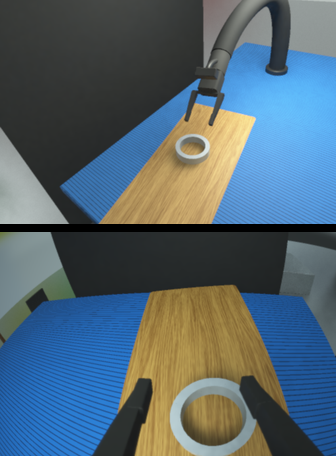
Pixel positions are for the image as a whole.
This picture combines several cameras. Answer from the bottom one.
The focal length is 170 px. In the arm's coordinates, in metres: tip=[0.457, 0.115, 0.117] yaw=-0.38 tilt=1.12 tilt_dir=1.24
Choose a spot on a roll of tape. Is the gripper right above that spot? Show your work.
Roll of tape: at (201, 391)
Where the gripper would land if lowered vertically: (200, 427)
Gap right in the image ≈ 0.004 m
Gap up in the image ≈ 0.044 m
Image right, in the arm's axes = (cos(yaw), sin(yaw)) = (cos(-0.38), sin(-0.38)) = (0.929, -0.371)
Image up, in the arm's axes = (-sin(yaw), cos(yaw)) = (0.371, 0.929)
Move = gap right * image right + gap up * image up = 0.004 * (0.929, -0.371) + 0.044 * (0.371, 0.929) = (0.020, 0.039) m
Target = tip + move = (0.457, 0.115) + (0.020, 0.039) = (0.477, 0.154) m
Length of the move = sqrt(0.020^2 + 0.039^2) = 0.044 m
Lined up (within 0.02 m)? 0.044 >= 0.02, so no
